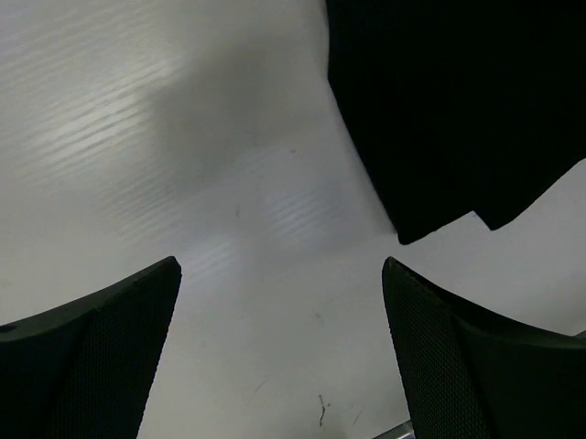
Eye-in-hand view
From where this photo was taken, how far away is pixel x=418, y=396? roughly 10.2 cm
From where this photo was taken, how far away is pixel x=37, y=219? roughly 19.5 cm
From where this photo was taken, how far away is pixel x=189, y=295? roughly 23.5 cm
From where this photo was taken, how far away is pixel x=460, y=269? roughly 27.7 cm
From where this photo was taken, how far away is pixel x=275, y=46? roughly 18.5 cm
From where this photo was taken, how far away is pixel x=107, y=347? roughly 9.0 cm
